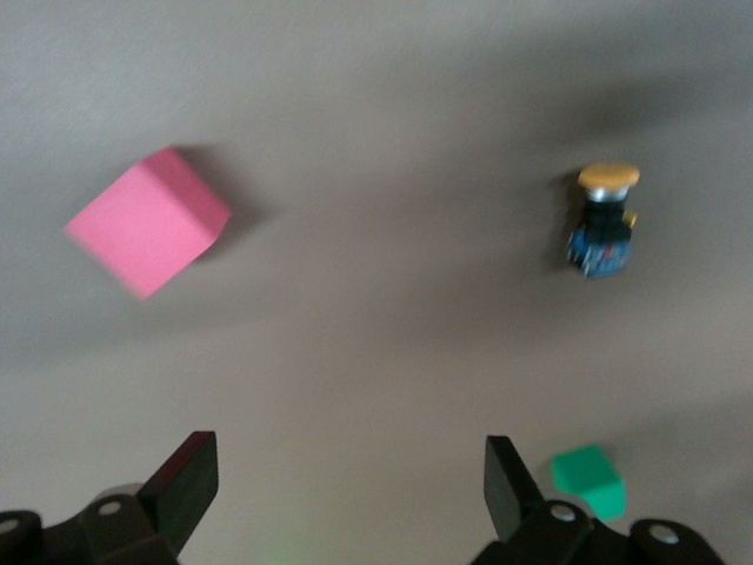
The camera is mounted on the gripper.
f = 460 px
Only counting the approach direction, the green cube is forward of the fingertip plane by 10.5 inches.
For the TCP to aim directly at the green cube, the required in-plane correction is 8.2 inches right and 5.7 inches down.
